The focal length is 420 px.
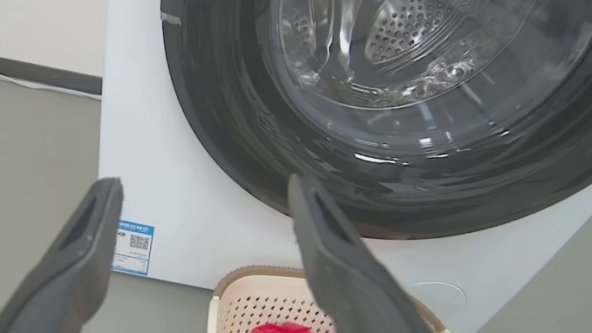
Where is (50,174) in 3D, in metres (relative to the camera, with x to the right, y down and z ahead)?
(-0.476, 0.017, 0.752)

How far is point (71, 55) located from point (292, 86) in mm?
750

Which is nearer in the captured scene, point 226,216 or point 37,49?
point 226,216

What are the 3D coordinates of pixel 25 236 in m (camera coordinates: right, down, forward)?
(-0.444, 0.118, 0.629)

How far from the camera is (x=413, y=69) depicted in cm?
51.5

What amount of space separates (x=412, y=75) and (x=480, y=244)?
24.5cm

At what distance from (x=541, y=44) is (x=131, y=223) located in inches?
21.18

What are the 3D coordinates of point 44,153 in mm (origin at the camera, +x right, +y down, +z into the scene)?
(-512, -25, 787)

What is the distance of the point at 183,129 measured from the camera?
1.615ft

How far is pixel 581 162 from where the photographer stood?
0.506 m

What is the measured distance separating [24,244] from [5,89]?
0.510 m

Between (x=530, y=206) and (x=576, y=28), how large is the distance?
195mm

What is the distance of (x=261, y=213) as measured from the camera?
567 mm

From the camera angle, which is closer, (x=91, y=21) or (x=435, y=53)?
(x=435, y=53)

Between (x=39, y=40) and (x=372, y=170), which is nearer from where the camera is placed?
(x=372, y=170)

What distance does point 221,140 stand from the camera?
477 millimetres

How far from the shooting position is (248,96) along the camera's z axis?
0.455 metres

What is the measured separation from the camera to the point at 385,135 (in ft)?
1.743

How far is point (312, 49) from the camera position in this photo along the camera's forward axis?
0.466m

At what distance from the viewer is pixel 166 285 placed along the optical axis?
2.150 ft

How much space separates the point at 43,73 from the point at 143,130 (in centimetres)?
67.6
